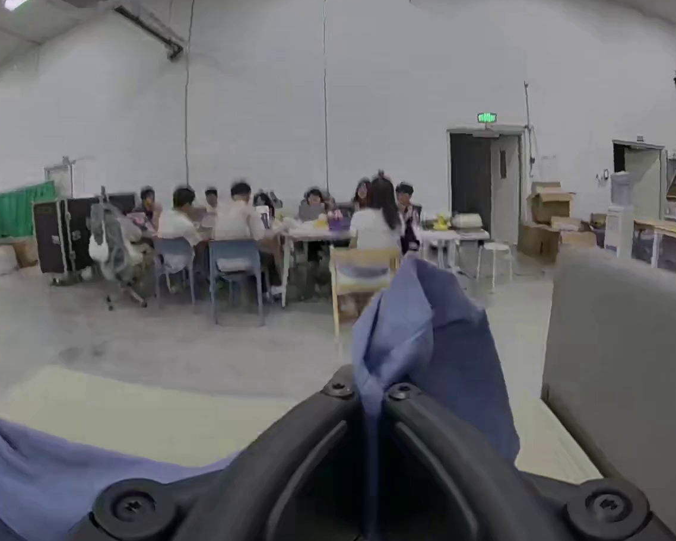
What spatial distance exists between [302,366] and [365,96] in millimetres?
4507

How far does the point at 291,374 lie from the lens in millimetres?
2116

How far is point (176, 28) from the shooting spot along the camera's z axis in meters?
4.779

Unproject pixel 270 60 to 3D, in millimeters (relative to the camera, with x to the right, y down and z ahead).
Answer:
(-1213, -3486, 4914)

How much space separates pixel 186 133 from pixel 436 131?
4358mm

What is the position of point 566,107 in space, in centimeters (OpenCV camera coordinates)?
(421.9, -294.6, 478.7)

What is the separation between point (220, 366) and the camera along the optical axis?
2202 mm

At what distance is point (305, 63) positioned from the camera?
4.902 meters

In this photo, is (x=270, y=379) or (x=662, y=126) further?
(x=662, y=126)

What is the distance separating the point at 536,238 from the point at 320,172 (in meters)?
3.721

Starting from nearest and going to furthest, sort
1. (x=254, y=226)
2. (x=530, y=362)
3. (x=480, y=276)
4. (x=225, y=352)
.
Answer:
1. (x=530, y=362)
2. (x=225, y=352)
3. (x=254, y=226)
4. (x=480, y=276)

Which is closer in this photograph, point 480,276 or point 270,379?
point 270,379

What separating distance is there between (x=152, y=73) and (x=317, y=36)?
3.201 metres

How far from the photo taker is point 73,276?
4094 millimetres

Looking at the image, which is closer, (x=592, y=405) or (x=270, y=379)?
(x=592, y=405)

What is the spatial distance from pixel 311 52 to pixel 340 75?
65.7 centimetres

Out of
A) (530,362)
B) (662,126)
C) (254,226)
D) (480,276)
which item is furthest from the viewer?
(662,126)

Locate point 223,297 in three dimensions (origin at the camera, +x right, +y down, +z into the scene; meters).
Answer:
(-1.274, 0.316, 3.652)

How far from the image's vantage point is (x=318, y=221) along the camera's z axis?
3571 mm

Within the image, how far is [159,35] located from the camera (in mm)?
4059

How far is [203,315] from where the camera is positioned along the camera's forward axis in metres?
3.135

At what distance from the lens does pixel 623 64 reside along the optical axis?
4350mm

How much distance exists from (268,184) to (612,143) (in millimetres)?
6730
